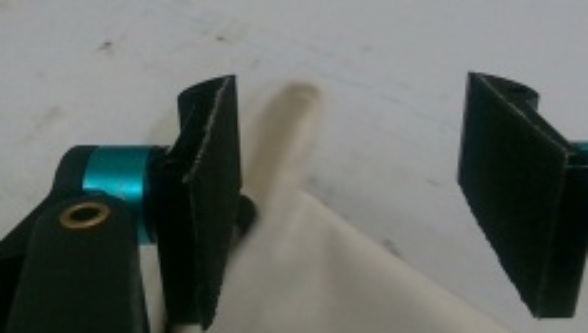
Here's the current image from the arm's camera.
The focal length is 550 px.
Point (x=361, y=304) appears at a camera distance of 19 cm.
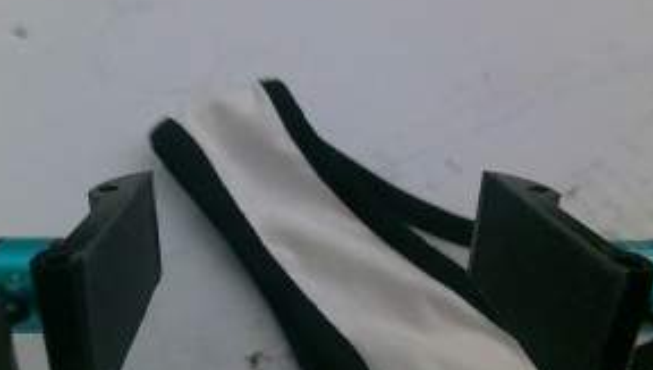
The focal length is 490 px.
Point (x=382, y=296) appears at a camera distance of 15 cm.
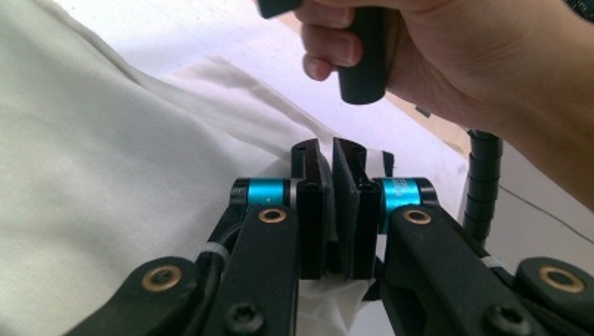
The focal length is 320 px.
Point (x=550, y=196) appears at a camera distance of 36 cm.
